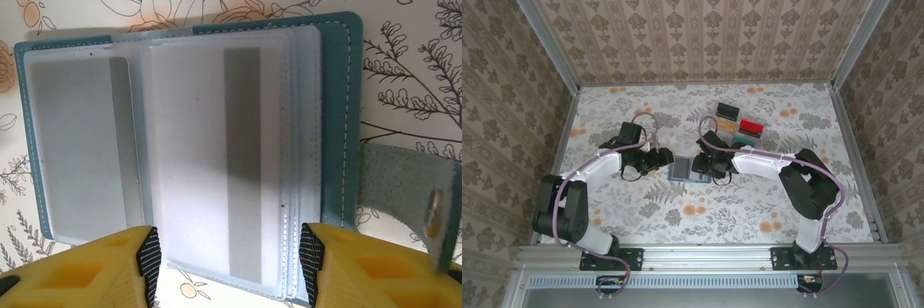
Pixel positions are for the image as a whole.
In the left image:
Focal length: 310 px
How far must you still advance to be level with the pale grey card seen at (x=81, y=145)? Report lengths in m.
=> That'd be 0.052 m.
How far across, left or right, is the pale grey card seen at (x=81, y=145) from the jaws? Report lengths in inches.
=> Estimate: 2.6 in to the left.
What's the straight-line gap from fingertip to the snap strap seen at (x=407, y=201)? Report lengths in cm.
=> I estimate 5.4 cm.
